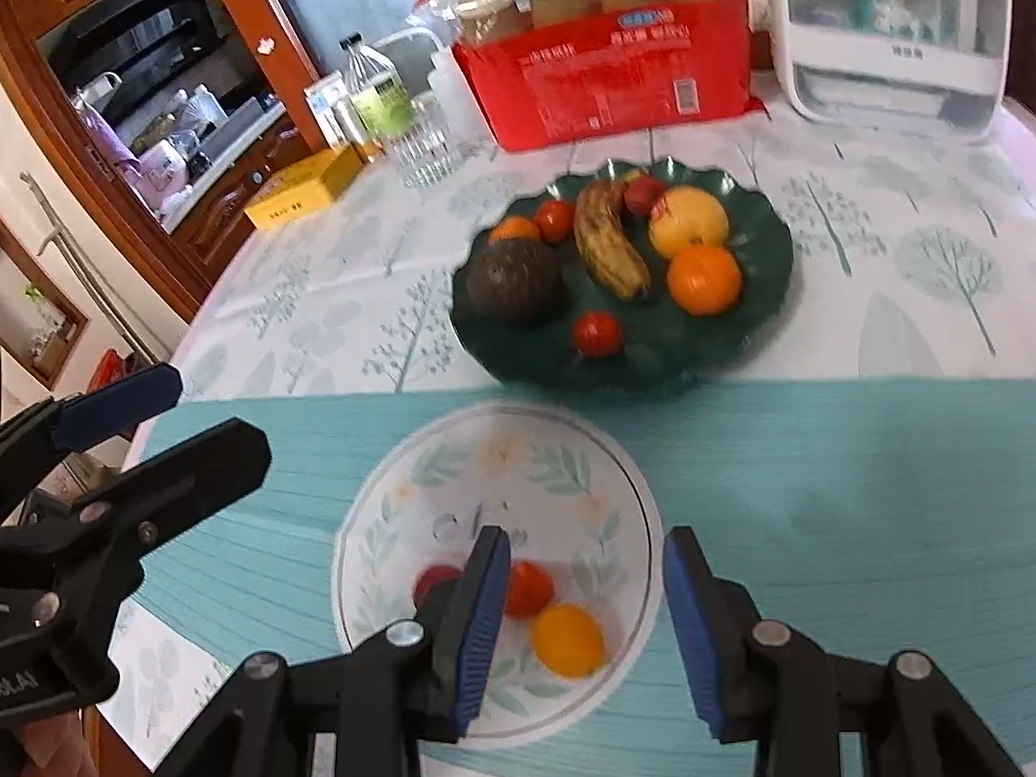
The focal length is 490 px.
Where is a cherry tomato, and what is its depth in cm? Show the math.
Position in the image: (599, 334)
Endpoints: (572, 334), (622, 334)
Apparent size = 622 - 572 = 50 px
Actual size ≈ 3.0 cm
Distance = focal length * actual size / apparent size = 490 * 3.0 / 50 = 29.4 cm
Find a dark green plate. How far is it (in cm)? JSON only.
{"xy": [671, 346], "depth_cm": 29.6}
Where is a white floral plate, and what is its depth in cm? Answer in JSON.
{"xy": [527, 469], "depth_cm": 28.1}
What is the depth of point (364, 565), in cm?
27.2
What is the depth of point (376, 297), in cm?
41.2
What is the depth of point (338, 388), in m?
0.361
